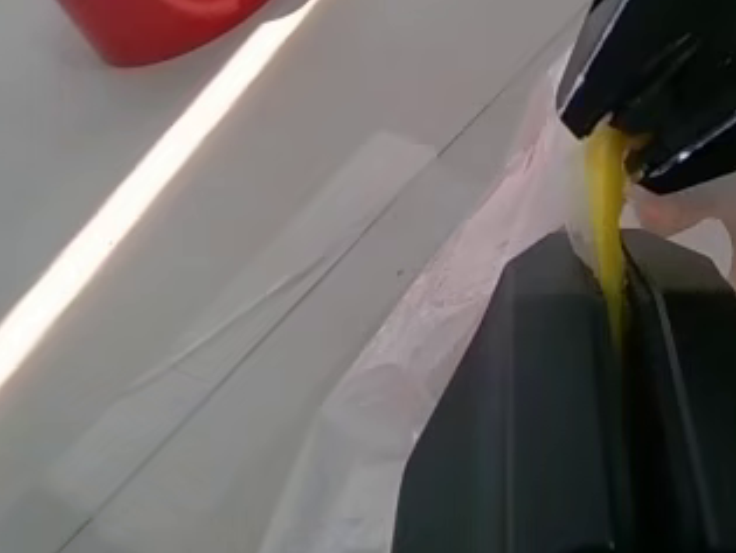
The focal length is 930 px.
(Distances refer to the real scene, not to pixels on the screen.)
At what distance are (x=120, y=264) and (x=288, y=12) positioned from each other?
0.504 feet

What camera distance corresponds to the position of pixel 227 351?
292 mm

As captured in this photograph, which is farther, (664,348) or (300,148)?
(300,148)

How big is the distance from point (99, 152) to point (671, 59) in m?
0.37

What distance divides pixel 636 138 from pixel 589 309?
1.9cm

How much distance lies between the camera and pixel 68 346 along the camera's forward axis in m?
0.33

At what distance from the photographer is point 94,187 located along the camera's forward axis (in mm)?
395

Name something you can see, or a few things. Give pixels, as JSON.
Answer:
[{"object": "clear plastic bag", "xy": [440, 344]}]

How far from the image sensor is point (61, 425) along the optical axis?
0.30 meters

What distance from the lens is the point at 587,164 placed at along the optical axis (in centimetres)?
8.2

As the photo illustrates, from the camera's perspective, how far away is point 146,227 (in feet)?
1.17

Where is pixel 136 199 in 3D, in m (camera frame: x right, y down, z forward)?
(-0.089, -0.031, 0.375)

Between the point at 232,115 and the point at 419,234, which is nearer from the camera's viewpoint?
the point at 419,234

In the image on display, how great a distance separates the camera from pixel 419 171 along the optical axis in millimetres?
307

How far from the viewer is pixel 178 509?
25.8 centimetres

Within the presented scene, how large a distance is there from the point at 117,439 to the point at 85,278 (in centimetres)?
8.5

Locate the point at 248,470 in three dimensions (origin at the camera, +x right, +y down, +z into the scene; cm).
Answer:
(-3.0, 5.0, 25.6)

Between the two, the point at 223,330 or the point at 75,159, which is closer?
the point at 223,330
